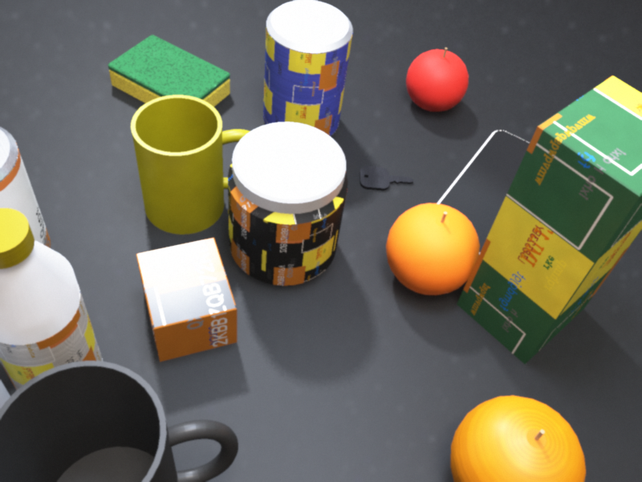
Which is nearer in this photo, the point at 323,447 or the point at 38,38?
the point at 323,447

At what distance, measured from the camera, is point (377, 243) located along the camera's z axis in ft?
1.87

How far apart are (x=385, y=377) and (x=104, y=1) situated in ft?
1.75

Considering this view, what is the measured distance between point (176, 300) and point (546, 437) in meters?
0.25

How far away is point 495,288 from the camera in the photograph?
49.1 centimetres

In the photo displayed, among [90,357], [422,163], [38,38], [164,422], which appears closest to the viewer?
[164,422]

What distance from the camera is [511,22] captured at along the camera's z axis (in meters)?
0.80

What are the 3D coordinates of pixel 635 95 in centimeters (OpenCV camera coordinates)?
(19.5, -9.0, 41.7)

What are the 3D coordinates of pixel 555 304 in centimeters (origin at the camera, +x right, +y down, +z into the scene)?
(15.7, 4.2, 45.1)

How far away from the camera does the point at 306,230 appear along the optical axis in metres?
0.48

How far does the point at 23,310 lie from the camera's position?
0.36 m

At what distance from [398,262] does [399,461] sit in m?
0.14

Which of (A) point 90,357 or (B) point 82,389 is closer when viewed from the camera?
(B) point 82,389

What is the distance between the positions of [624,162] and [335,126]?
12.24 inches

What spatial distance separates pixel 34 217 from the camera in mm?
489

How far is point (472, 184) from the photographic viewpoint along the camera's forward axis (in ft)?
2.01

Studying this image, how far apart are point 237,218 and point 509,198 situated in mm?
190

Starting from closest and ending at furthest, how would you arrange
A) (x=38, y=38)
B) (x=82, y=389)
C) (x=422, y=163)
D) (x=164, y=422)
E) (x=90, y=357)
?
(x=164, y=422) < (x=82, y=389) < (x=90, y=357) < (x=422, y=163) < (x=38, y=38)

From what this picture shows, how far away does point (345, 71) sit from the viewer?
1.954ft

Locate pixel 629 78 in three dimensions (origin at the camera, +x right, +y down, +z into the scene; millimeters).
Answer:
(345, -182, 752)

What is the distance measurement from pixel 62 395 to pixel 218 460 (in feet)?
0.32

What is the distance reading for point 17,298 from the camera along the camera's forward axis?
1.162ft

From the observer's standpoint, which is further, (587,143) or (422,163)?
(422,163)
